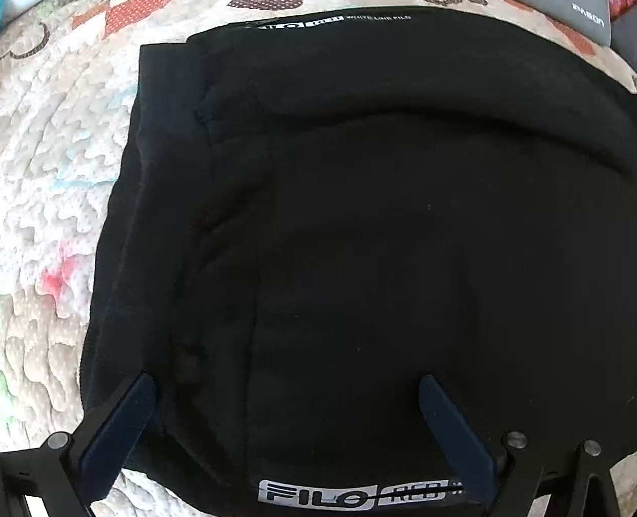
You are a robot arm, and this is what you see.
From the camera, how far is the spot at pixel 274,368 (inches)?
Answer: around 4.1 in
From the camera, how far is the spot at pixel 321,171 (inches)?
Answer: around 5.1 in
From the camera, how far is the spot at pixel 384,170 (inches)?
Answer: around 5.1 in
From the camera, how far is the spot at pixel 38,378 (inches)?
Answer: around 4.0 in
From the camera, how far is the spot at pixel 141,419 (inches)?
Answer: around 3.2 in
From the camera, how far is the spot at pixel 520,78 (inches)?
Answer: around 5.8 in
